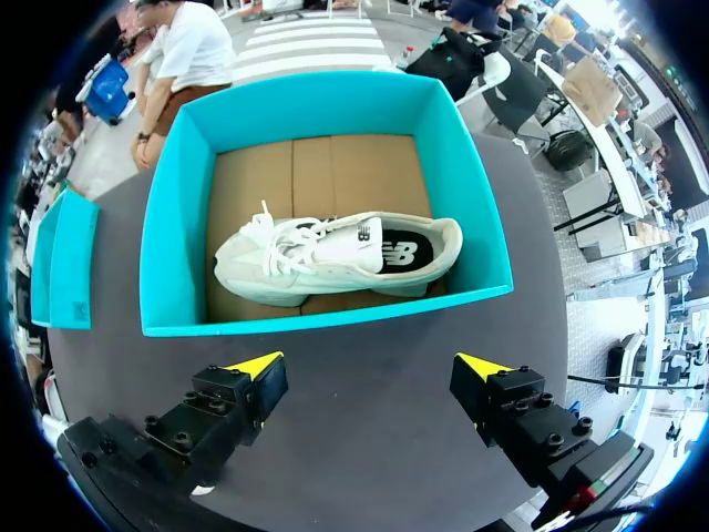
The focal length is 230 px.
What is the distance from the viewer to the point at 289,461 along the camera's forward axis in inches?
10.22

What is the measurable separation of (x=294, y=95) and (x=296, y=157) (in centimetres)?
10.7

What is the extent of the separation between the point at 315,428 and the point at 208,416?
11.48 inches

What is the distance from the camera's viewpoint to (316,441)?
10.75 inches

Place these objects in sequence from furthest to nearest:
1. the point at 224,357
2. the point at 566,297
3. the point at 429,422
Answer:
the point at 566,297 > the point at 429,422 > the point at 224,357

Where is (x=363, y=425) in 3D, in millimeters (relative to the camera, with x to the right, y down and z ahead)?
(-9, 222, 287)

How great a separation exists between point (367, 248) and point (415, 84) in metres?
0.253

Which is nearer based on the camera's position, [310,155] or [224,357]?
[224,357]

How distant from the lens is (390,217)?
0.244m

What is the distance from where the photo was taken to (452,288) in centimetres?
31.4

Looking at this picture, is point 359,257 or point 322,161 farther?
point 322,161

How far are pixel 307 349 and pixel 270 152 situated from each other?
312mm

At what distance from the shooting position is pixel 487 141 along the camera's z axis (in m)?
0.408

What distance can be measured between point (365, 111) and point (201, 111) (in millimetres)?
249

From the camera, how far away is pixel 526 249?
376 millimetres

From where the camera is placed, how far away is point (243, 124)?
0.263 meters

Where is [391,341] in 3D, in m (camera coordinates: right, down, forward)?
(0.030, 0.096, 0.312)

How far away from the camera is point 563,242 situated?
1.362 m

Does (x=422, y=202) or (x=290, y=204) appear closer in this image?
(x=290, y=204)

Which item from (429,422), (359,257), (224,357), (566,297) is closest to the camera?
(359,257)

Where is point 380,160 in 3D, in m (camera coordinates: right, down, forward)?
(0.017, -0.182, 0.346)

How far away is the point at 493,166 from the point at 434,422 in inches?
19.19

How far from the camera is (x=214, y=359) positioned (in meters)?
0.270
